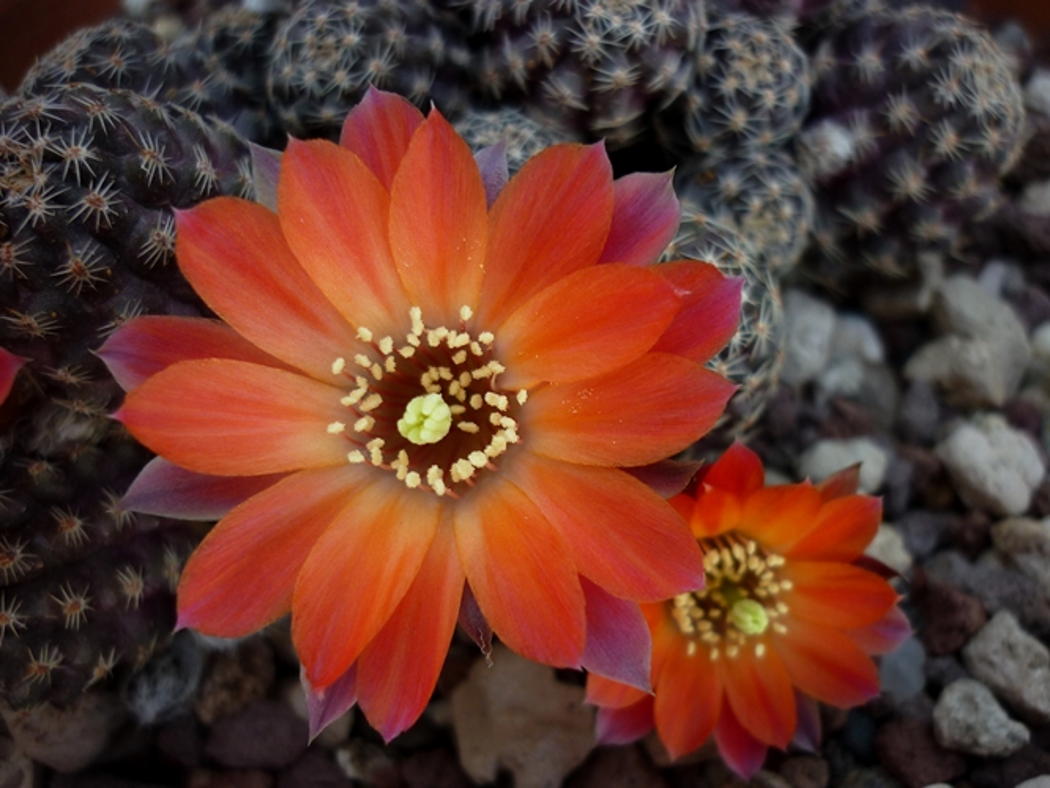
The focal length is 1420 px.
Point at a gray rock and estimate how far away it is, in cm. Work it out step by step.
Pixel: (973, 347)
Edges: (967, 276), (978, 407)
Size in the image = √((978 - 967)² + (407 - 276)²) = 131 px
True size ≈ 1.3 cm
Depth = focal length · true size / size in the image = 1420 · 1.3 / 131 = 14.1 cm
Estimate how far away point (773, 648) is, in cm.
11.5
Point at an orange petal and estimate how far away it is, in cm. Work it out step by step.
Pixel: (235, 418)
Edges: (120, 408), (346, 442)
Size in the image = √((346 - 120)² + (442 - 408)²) = 229 px
True size ≈ 1.5 cm
Depth = focal length · true size / size in the image = 1420 · 1.5 / 229 = 9.3 cm
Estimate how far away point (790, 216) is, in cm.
12.8
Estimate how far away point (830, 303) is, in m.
0.145
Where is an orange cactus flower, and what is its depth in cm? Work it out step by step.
Pixel: (428, 408)
Edges: (182, 579), (707, 267)
Size in the image = √((707 - 182)² + (579 - 267)²) = 611 px
True size ≈ 4.2 cm
Depth = focal length · true size / size in the image = 1420 · 4.2 / 611 = 9.8 cm
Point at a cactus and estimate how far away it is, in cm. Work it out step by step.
Pixel: (754, 319)
Edges: (703, 208), (757, 420)
Size in the image = √((757 - 703)² + (420 - 208)²) = 219 px
True size ≈ 1.8 cm
Depth = focal length · true size / size in the image = 1420 · 1.8 / 219 = 11.7 cm
